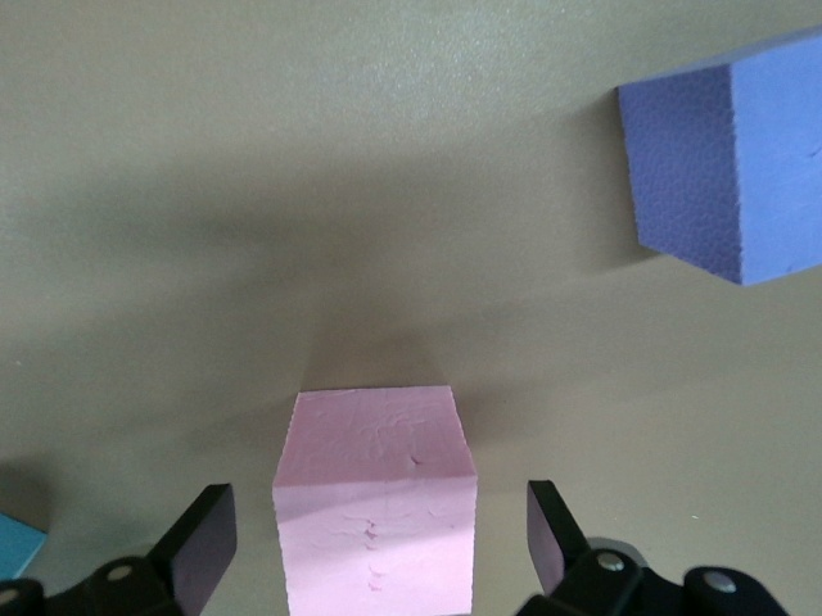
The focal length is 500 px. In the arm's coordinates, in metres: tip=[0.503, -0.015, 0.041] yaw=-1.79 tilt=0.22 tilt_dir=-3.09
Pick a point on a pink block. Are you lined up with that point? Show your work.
Pink block: pixel (375, 481)
Going straight down, the gripper lands at: (381, 490)
Offset right in the picture ≈ -0.002 m
Offset up in the picture ≈ 0.016 m
Picture right, in the arm's axes = (cos(yaw), sin(yaw)) = (cos(-1.79), sin(-1.79)) = (-0.217, -0.976)
Picture up, in the arm's axes = (-sin(yaw), cos(yaw)) = (0.976, -0.217)
Move = offset right × picture right + offset up × picture up = -0.002 × (-0.217, -0.976) + 0.016 × (0.976, -0.217) = (0.016, -0.002) m
New position = tip + move = (0.503, -0.015) + (0.016, -0.002) = (0.519, -0.017) m
Distance to move = √(0.016² + (-0.002)²) = 0.016 m
Lined up (within 0.02 m)? 0.016 < 0.02, so yes
